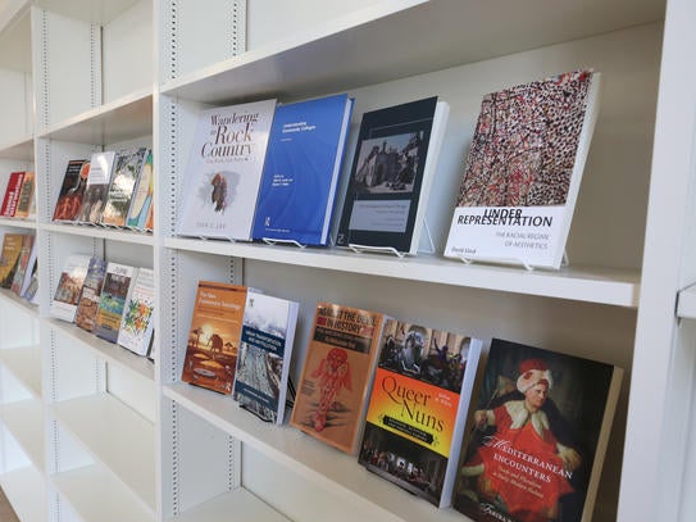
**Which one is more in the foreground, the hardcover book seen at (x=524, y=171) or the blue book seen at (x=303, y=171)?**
The hardcover book.

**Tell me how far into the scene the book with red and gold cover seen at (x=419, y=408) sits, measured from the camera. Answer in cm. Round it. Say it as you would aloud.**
Seventy-seven centimetres.

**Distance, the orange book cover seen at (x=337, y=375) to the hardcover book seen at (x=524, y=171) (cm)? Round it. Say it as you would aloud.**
Forty-one centimetres.

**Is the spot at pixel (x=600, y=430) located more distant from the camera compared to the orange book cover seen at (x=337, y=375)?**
No.

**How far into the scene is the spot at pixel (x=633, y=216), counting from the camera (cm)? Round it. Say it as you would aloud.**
Sixty-nine centimetres.

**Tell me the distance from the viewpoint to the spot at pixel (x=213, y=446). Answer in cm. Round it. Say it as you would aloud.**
One hundred twenty-one centimetres.

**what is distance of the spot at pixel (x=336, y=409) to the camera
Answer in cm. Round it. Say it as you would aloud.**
Ninety centimetres.

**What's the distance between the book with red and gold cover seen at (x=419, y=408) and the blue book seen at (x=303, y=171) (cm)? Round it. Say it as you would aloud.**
Forty centimetres.

